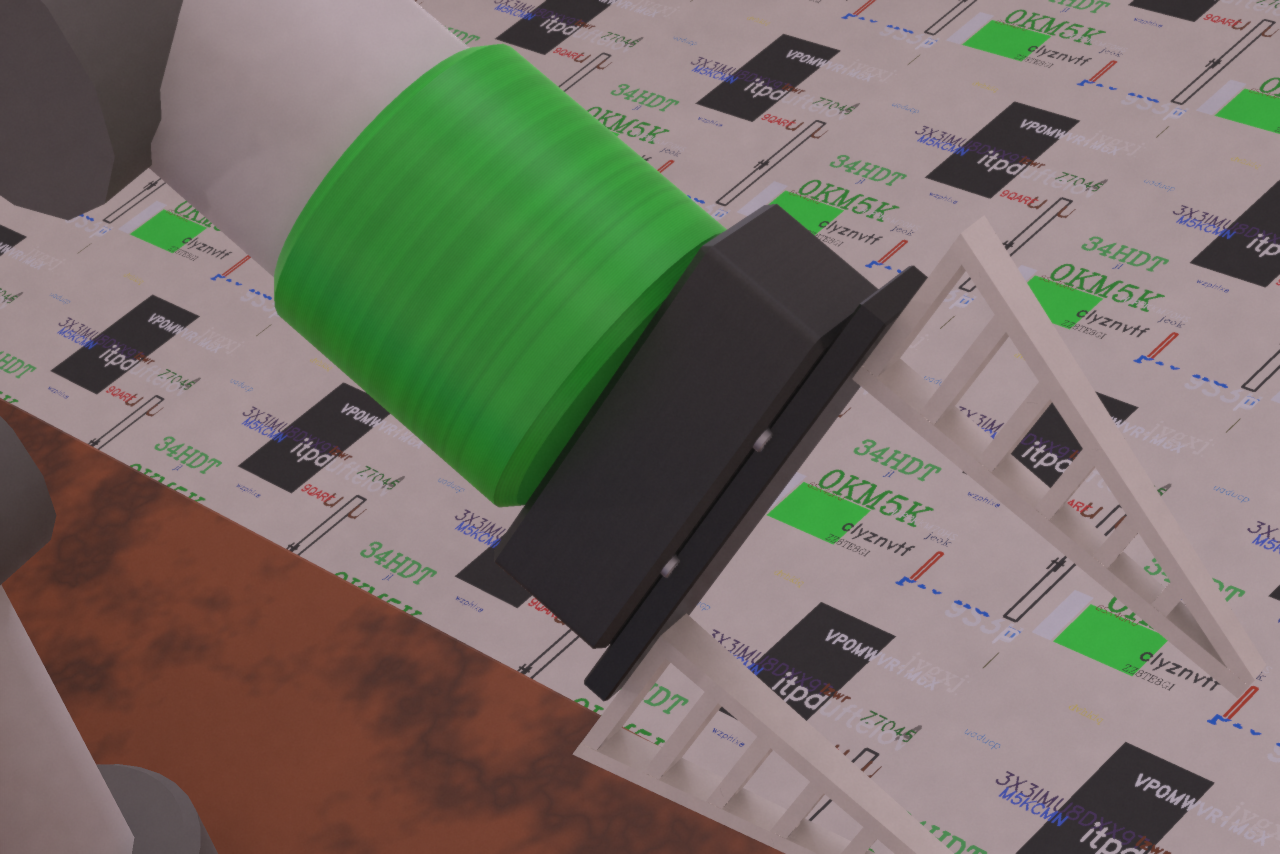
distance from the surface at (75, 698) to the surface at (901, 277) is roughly 0.593 m
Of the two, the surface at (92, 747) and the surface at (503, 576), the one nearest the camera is the surface at (92, 747).
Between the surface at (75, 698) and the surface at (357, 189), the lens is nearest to the surface at (357, 189).
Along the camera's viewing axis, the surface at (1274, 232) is 2.126 m out.
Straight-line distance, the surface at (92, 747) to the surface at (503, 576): 1.014 m.
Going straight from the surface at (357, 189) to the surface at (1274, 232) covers 1.652 m.
